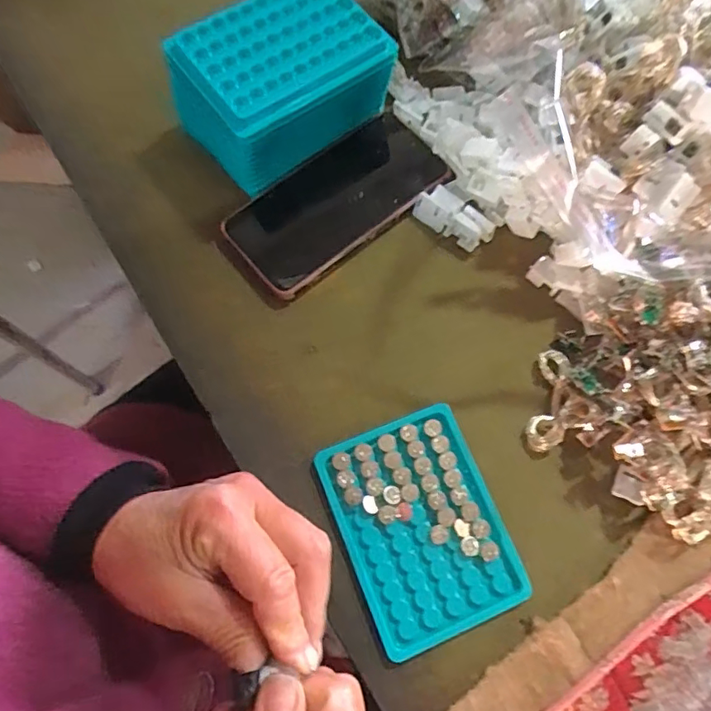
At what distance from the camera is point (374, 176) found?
17.17 inches

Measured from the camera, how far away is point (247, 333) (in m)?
0.379

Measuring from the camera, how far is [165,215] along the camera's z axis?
0.412 metres

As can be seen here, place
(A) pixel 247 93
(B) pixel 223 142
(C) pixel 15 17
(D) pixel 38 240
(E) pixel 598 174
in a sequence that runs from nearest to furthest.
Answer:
1. (E) pixel 598 174
2. (A) pixel 247 93
3. (B) pixel 223 142
4. (C) pixel 15 17
5. (D) pixel 38 240

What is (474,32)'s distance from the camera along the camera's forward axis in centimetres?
39.3

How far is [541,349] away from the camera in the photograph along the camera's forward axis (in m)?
0.373

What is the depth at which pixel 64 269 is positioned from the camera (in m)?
1.171

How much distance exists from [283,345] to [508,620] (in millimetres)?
228

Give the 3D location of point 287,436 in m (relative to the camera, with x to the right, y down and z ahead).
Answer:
(-0.044, 0.053, 0.356)

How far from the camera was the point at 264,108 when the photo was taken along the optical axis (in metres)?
0.353

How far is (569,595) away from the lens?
1.053 feet

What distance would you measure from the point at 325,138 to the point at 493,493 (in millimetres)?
281

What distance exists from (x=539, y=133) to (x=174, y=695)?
417 mm

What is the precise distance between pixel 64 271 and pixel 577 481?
1.152 metres

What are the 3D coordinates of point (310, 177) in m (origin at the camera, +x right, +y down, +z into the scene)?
(-0.033, -0.135, 0.415)

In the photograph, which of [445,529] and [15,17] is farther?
[15,17]

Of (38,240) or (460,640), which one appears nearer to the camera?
(460,640)

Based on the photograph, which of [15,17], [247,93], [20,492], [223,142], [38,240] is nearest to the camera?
[20,492]

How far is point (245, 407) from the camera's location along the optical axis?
0.362 m

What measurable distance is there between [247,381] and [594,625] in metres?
0.264

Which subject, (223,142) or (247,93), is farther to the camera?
(223,142)

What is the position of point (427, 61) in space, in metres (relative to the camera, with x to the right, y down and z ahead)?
(0.057, -0.230, 0.422)

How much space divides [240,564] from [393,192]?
0.332 m
